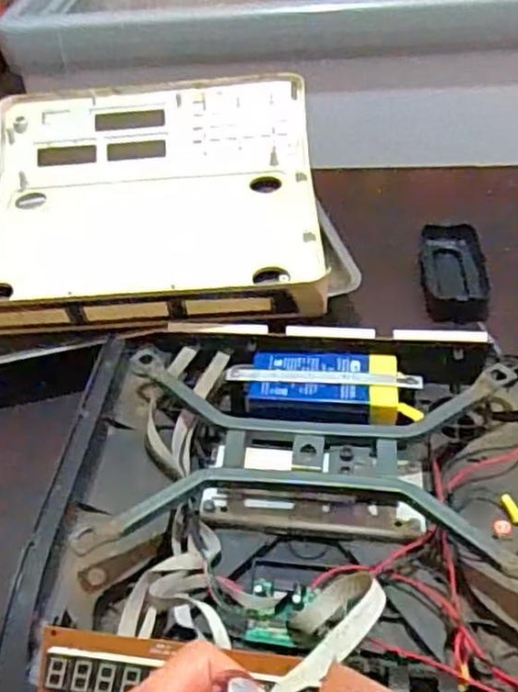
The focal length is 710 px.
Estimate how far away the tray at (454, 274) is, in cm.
64.5
